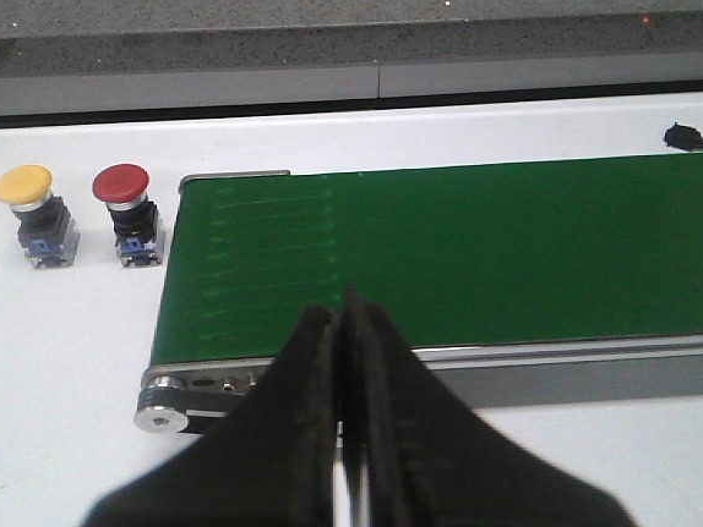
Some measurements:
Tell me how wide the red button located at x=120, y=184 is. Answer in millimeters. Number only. 37
